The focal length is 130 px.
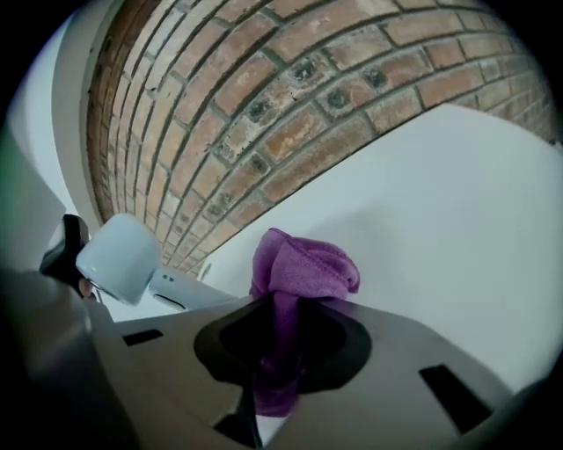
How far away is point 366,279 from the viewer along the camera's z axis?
0.102 metres

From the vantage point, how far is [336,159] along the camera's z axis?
21.7cm

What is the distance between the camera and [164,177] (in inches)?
10.34

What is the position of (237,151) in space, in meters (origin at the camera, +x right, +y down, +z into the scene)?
(-0.087, -0.142, 0.223)

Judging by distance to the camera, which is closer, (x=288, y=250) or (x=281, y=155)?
(x=288, y=250)

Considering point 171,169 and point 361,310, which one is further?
point 171,169

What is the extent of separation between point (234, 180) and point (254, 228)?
0.120 meters

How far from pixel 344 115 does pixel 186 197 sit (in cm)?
39.8

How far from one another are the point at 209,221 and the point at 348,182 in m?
0.362

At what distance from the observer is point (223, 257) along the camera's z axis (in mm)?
362

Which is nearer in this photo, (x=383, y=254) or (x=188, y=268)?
(x=383, y=254)

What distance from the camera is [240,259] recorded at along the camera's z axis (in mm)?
282

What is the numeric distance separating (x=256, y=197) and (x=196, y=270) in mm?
612

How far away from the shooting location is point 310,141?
0.201 metres

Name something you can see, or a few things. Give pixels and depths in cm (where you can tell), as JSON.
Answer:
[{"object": "fan", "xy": [119, 256]}, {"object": "cloth", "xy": [303, 268], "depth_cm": 9.8}]

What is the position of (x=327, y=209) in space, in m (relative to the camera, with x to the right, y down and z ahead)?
(0.061, -0.025, 0.182)

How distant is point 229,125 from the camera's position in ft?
0.622

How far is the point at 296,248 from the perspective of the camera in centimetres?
10.6
